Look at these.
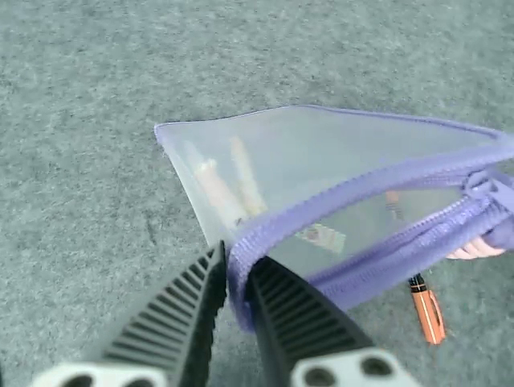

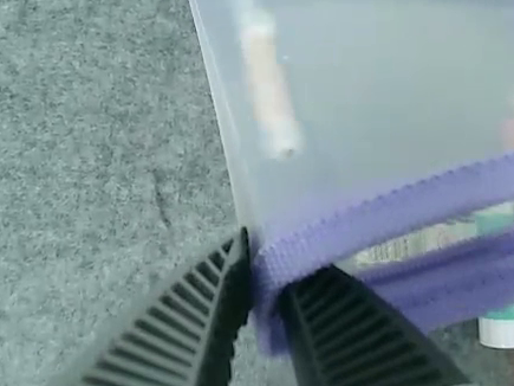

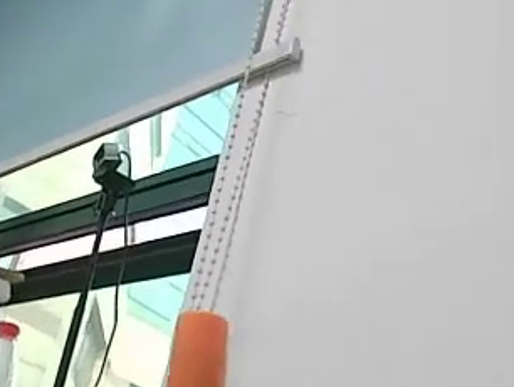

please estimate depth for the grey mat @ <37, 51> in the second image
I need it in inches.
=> Approx. 10.2 inches.
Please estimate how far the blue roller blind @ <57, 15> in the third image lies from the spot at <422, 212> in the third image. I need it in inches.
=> Approx. 42.4 inches.
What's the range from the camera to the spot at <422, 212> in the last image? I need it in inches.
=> Approx. 24.1 inches.
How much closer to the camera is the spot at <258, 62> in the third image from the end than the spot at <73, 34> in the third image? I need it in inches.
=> 42.4 inches.
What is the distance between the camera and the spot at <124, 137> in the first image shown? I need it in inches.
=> Approx. 11.5 inches.
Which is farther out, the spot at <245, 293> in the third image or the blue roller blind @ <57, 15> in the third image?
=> The blue roller blind @ <57, 15> in the third image.
